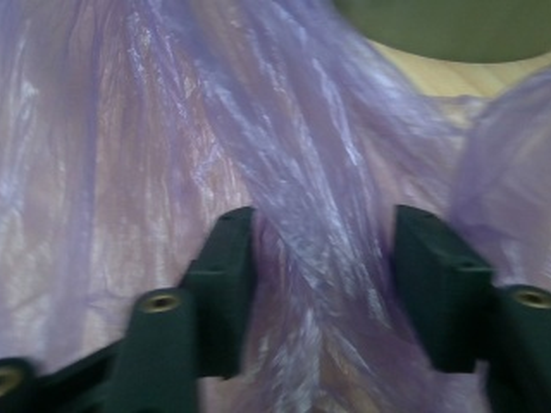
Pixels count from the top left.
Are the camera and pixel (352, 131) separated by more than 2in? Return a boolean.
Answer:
true
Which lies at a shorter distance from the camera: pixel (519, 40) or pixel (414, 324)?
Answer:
pixel (414, 324)
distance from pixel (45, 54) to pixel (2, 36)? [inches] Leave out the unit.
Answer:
0.8
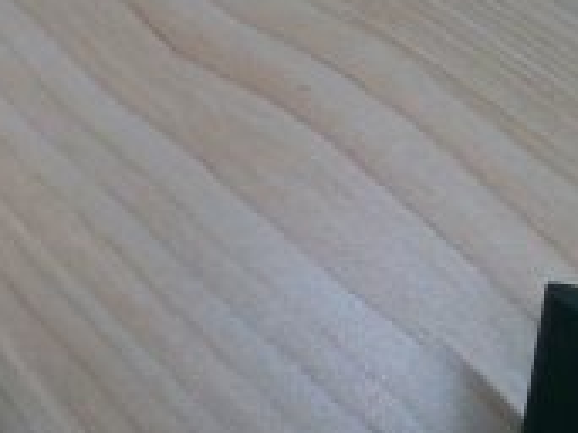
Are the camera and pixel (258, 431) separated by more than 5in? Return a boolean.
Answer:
false
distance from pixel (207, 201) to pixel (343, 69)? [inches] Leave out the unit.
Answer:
1.5
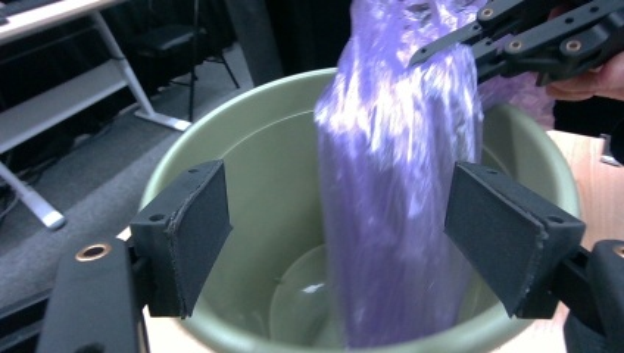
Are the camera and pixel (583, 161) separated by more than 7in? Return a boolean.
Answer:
true
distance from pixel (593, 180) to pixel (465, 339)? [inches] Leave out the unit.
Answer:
16.1
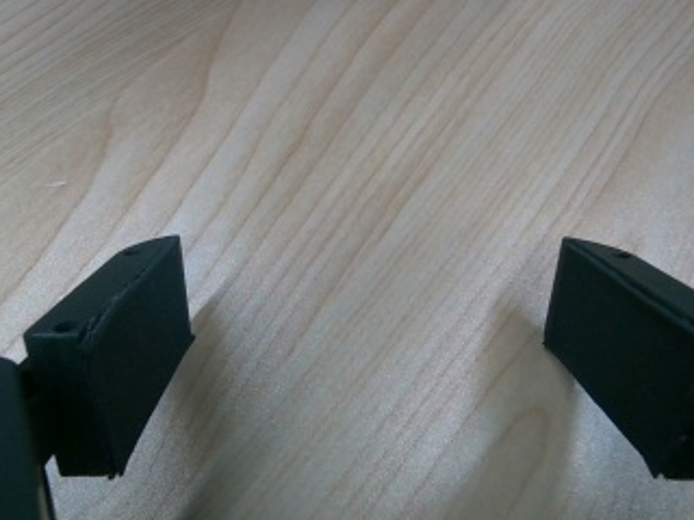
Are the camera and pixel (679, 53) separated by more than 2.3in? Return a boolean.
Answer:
true
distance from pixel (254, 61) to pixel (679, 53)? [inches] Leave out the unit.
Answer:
5.1
